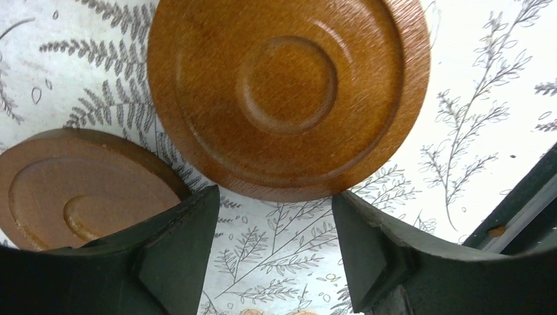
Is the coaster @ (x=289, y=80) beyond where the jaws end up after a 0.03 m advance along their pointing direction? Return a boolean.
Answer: False
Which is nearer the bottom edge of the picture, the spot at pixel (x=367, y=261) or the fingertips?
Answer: The spot at pixel (x=367, y=261)
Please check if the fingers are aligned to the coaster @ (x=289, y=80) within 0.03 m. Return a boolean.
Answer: False
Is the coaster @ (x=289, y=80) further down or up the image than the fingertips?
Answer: Up
